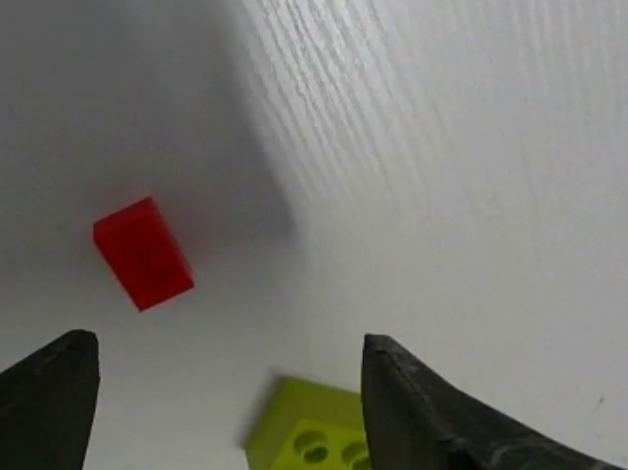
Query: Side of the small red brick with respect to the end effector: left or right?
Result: It's left for the small red brick.
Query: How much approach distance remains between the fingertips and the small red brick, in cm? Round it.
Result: Around 3 cm forward.
